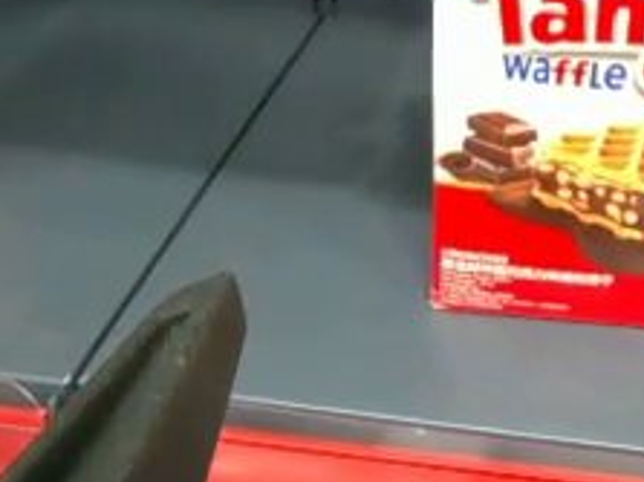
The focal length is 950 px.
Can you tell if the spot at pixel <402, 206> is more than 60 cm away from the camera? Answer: no
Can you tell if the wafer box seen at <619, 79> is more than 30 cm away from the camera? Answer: no
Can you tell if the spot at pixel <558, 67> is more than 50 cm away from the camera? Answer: no
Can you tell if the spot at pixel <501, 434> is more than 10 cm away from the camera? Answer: yes
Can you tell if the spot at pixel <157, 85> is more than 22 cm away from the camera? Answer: yes
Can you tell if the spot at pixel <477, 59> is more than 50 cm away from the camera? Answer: no
